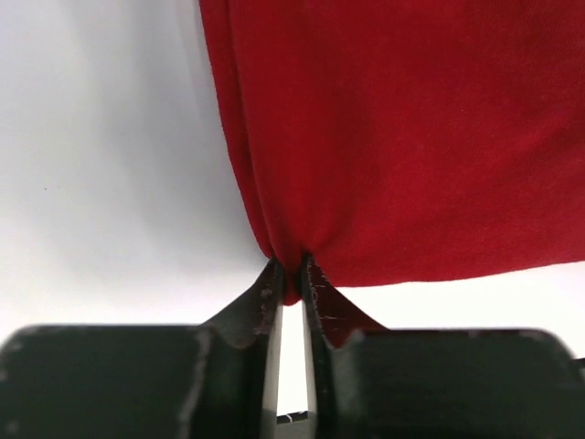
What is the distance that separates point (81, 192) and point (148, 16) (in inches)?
2.53

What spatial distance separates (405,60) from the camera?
11.3 cm

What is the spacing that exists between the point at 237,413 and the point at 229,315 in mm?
39

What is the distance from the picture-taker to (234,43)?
0.104 metres

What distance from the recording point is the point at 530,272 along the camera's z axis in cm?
17.6

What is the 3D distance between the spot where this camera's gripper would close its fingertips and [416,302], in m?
0.073

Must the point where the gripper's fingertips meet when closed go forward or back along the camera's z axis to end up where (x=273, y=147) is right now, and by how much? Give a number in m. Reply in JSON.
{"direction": "back", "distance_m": 0.028}

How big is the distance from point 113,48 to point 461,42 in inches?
4.18

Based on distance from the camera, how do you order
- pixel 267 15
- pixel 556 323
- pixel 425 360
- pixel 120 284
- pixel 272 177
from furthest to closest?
pixel 556 323 → pixel 120 284 → pixel 272 177 → pixel 267 15 → pixel 425 360

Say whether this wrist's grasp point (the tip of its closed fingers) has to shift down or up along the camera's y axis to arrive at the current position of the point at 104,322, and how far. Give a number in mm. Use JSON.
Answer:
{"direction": "down", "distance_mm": 29}

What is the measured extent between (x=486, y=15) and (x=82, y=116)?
0.425 ft

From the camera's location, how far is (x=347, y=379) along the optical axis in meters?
0.038

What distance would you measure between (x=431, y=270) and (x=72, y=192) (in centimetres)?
14.7

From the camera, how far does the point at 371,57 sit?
4.39 inches

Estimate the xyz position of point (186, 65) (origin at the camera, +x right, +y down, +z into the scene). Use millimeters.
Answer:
(-33, -47, 109)

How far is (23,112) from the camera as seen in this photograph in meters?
0.111

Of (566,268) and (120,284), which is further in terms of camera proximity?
(566,268)

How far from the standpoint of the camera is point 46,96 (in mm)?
109

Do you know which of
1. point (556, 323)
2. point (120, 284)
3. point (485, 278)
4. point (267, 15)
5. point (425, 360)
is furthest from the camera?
point (556, 323)

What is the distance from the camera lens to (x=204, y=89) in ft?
0.372

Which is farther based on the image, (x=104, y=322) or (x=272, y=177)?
(x=104, y=322)

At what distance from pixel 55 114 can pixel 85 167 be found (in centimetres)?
1.9

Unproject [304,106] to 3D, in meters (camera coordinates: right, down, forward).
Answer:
(0.004, -0.037, 0.118)

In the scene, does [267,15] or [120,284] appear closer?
[267,15]

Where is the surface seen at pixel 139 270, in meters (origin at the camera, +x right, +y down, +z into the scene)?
(-0.064, 0.022, 0.146)

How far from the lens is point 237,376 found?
0.151 feet

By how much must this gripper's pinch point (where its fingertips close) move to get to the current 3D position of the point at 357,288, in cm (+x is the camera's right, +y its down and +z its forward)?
(3.2, 1.5, 1.6)
